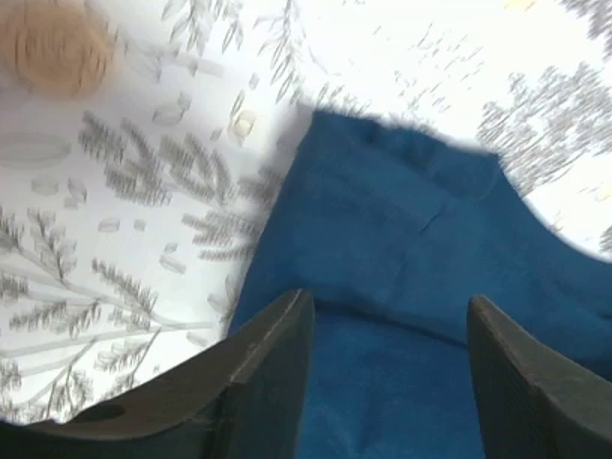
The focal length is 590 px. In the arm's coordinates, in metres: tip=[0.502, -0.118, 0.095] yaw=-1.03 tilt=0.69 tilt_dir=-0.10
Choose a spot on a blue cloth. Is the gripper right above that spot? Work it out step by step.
Blue cloth: pixel (396, 224)
Spot straight below the gripper: (305, 232)
Offset right in the image: about 0.034 m
Offset up in the image: about -0.001 m
Image right, in the arm's axes = (cos(yaw), sin(yaw)) = (cos(-1.03), sin(-1.03)) = (0.515, -0.857)
Image up, in the arm's axes = (-sin(yaw), cos(yaw)) = (0.857, 0.515)
Move = offset right * image right + offset up * image up = 0.034 * (0.515, -0.857) + (-0.001) * (0.857, 0.515) = (0.017, -0.030) m
New position = tip + move = (0.502, -0.118) + (0.017, -0.030) = (0.519, -0.148) m
Distance to move = sqrt(0.017^2 + (-0.030)^2) = 0.034 m
Lined up (within 0.02 m)? 0.034 >= 0.02, so no
